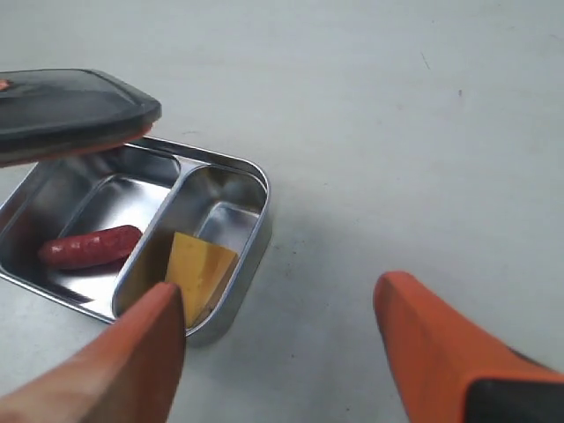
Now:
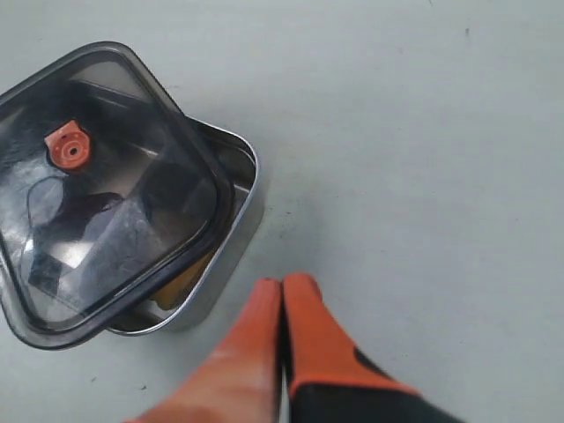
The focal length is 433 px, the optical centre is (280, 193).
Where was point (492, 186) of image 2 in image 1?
[483, 233]
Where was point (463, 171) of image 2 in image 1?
[457, 218]
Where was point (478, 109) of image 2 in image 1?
[471, 163]
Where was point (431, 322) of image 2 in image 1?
hidden
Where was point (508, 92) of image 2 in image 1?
[498, 149]
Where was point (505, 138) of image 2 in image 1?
[495, 190]
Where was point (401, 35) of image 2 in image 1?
[401, 93]
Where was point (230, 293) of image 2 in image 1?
[236, 324]
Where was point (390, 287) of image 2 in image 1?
hidden
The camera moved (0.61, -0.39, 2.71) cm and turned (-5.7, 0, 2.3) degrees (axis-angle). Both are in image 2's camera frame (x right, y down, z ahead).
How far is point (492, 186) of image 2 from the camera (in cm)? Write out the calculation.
In image 1: (483, 233)
Lens distortion: small
With the camera's turn undone = (483, 233) rotated by (5.7, 0, -2.3) degrees = (483, 182)
Disparity in x = 483 - 492 = -9 px, too small to triangulate
Depth ~ 31.2 cm
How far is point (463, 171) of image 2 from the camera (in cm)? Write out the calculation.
In image 1: (457, 218)
Lens distortion: small
With the camera's turn undone = (457, 218) rotated by (5.7, 0, -2.3) degrees = (457, 168)
Disparity in x = 457 - 463 = -6 px, too small to triangulate
Depth ~ 32.2 cm
